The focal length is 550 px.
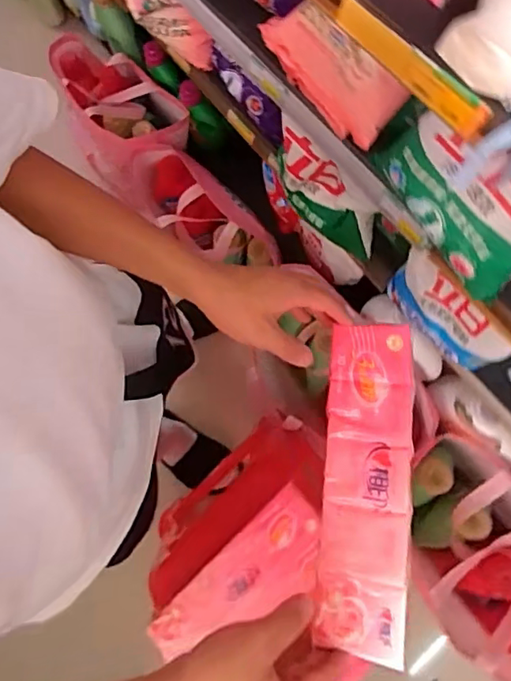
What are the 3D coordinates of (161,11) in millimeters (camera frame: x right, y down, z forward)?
(-186, -634, 921)

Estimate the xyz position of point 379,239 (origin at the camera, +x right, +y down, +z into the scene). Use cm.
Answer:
(21.8, -19.1, 96.3)

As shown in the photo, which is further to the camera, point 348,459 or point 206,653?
point 348,459

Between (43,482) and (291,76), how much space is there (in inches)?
23.81

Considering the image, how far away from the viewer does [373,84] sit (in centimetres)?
62.8

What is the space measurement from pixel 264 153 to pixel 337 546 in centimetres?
75.2

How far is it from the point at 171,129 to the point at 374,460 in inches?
38.48

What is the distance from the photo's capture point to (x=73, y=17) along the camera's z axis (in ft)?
4.626

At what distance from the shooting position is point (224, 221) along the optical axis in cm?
122.1

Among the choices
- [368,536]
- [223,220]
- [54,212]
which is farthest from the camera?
[223,220]

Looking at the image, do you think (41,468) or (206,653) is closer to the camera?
(41,468)

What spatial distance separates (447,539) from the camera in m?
1.219

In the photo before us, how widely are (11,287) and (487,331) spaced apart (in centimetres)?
65.5

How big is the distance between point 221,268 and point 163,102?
3.086ft

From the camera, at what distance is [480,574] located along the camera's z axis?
119.1 cm

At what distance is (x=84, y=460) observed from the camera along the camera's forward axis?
0.462 m

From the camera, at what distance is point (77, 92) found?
1.180 m

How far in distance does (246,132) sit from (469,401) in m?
0.670

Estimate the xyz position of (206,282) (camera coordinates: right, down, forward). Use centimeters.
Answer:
(-4.4, -5.8, 48.2)

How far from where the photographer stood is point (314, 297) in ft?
1.685

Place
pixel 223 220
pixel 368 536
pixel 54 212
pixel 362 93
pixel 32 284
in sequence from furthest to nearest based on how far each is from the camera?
pixel 223 220
pixel 362 93
pixel 368 536
pixel 54 212
pixel 32 284

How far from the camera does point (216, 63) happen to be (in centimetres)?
99.7
